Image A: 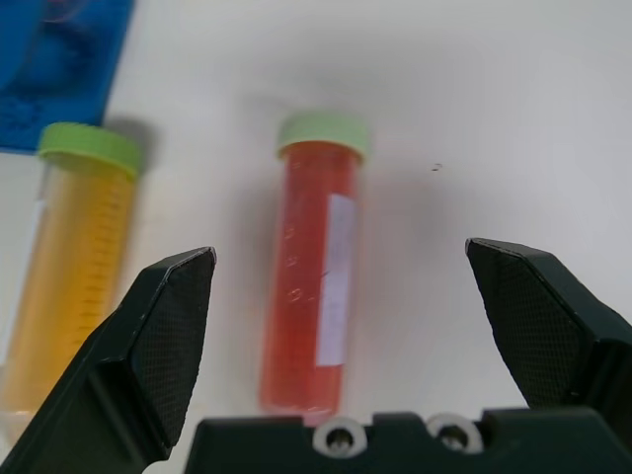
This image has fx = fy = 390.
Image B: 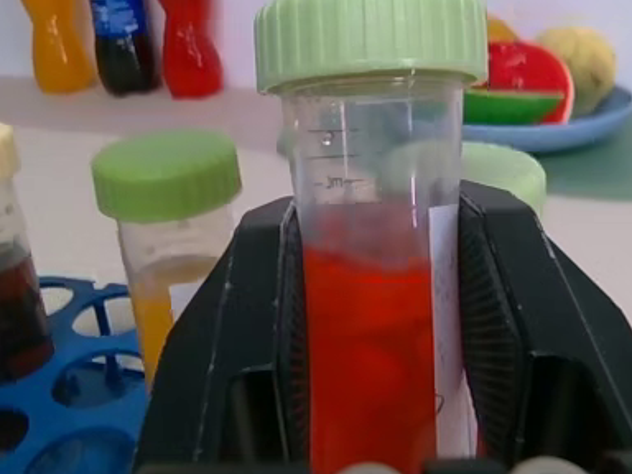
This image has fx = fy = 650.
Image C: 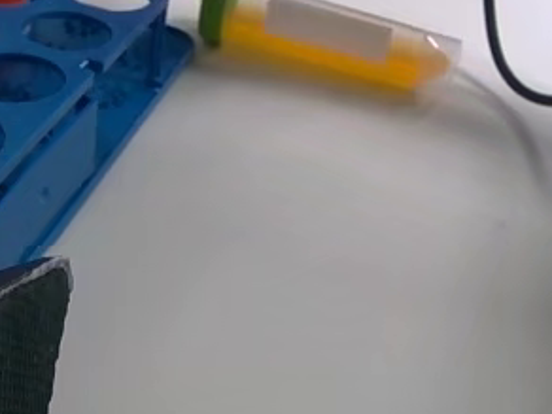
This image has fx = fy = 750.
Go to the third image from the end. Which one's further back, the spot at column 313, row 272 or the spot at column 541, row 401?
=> The spot at column 313, row 272.
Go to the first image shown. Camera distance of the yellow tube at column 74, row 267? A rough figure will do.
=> 6 inches.
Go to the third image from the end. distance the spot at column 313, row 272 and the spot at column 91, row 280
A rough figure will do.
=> 3 inches.
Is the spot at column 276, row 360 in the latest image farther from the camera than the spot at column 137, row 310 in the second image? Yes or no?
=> Yes.
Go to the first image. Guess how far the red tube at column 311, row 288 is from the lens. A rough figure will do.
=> 5 inches.
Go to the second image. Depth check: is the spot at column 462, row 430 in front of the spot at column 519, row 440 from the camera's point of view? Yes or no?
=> No.
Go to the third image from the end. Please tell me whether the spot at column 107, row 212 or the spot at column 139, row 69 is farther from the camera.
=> The spot at column 139, row 69.
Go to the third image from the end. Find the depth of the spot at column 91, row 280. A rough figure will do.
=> 6 inches.
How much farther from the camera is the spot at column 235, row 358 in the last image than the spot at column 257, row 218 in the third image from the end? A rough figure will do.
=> 2 inches.
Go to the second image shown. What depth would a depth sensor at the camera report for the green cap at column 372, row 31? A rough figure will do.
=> 3 inches.
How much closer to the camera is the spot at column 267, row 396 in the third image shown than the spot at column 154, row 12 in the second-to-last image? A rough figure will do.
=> 21 inches.
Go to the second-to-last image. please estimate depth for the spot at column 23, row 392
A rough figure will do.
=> 8 inches.
